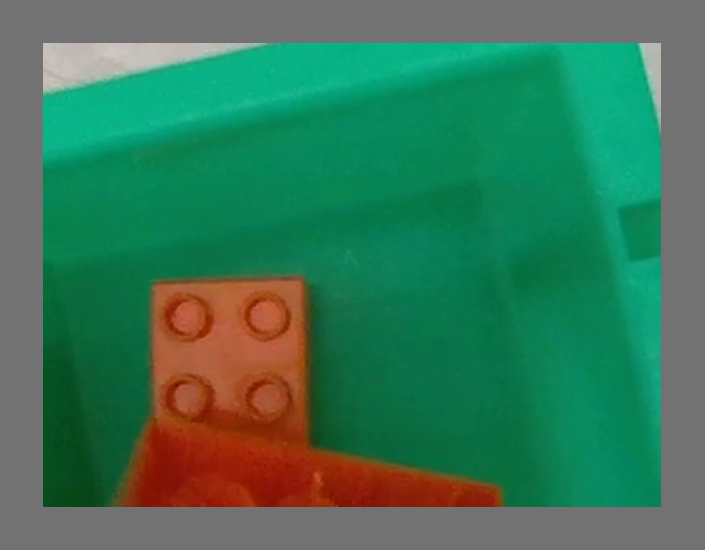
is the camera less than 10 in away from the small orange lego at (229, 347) yes
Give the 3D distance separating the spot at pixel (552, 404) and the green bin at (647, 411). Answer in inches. 2.4
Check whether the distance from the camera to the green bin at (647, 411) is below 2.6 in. no
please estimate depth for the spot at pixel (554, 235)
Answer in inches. 5.4
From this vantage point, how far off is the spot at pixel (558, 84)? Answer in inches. 4.4
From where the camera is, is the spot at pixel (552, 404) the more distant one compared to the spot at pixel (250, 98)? yes
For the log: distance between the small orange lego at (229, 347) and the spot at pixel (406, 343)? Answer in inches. 1.6
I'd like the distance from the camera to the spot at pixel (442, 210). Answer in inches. 7.3
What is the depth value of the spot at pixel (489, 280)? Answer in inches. 7.2
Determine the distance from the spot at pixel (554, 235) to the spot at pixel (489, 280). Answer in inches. 1.8
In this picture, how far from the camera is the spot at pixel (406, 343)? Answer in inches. 7.2
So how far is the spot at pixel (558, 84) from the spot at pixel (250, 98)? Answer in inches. 1.6
